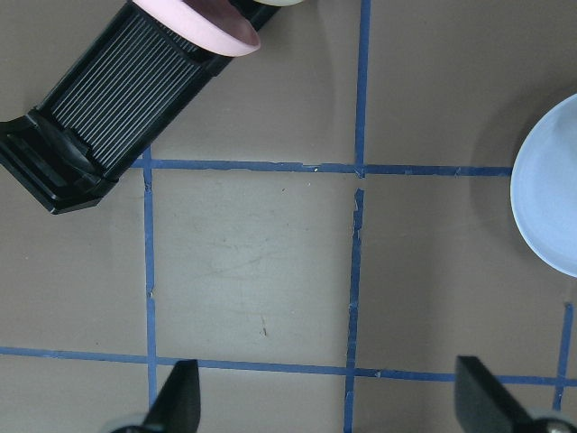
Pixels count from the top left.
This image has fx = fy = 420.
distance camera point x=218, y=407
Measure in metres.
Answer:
0.514 m
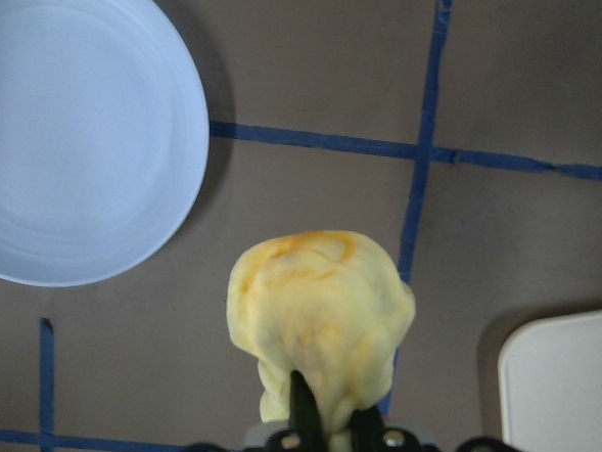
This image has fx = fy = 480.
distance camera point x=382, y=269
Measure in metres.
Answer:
0.171 m
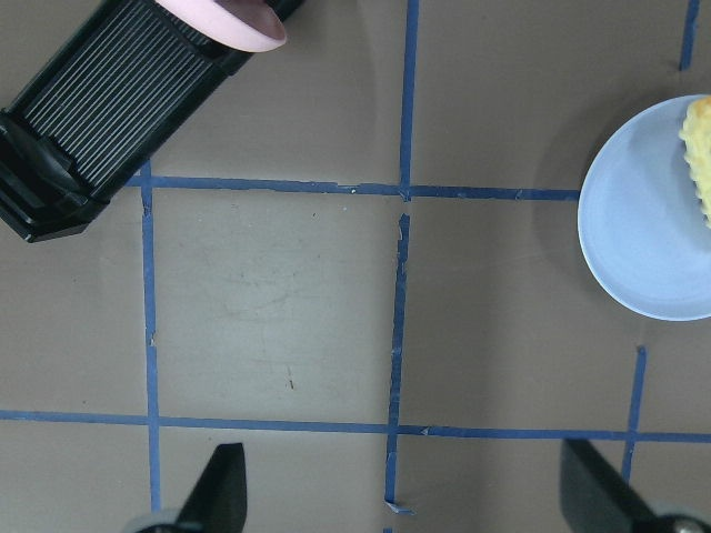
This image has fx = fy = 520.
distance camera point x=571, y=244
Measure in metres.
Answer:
0.485 m
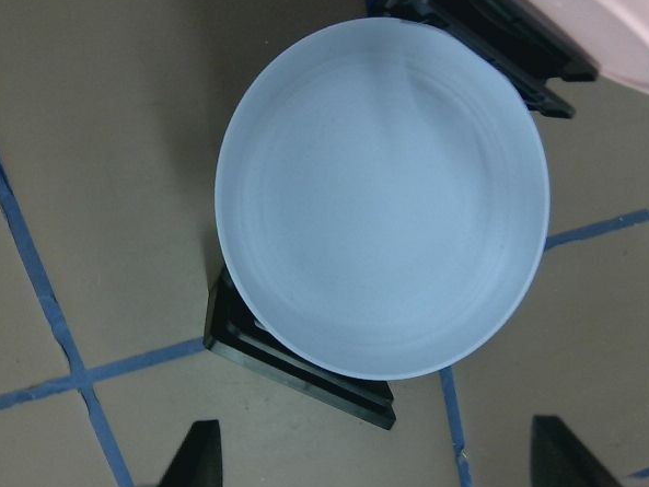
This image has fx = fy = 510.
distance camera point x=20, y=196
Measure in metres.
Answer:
0.297 m
